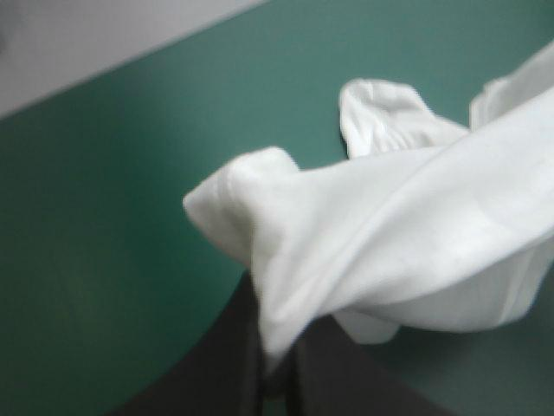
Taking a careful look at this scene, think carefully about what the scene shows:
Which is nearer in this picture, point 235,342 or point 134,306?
point 235,342

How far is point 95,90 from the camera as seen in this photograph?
0.602 meters

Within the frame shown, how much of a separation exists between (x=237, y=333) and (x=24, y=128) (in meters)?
0.607

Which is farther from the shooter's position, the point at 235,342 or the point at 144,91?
the point at 144,91

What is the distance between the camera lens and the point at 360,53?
1.918 feet

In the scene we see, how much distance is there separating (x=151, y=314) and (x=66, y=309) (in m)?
0.096

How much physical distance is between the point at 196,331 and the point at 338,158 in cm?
25.4

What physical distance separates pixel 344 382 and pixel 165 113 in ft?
1.784

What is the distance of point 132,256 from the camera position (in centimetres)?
49.2

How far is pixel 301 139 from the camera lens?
21.11 inches

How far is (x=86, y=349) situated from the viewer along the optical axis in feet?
1.482

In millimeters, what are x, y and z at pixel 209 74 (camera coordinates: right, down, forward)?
(-89, -156, 594)

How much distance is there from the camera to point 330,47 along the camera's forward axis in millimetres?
593

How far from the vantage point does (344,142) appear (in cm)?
52.8

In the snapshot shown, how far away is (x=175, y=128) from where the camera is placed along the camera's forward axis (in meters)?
0.561

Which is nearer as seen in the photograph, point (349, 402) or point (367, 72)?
point (349, 402)

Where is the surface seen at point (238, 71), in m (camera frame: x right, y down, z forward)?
(-0.048, -0.159, 0.591)

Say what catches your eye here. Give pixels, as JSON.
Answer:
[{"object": "cloth", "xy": [389, 251]}]
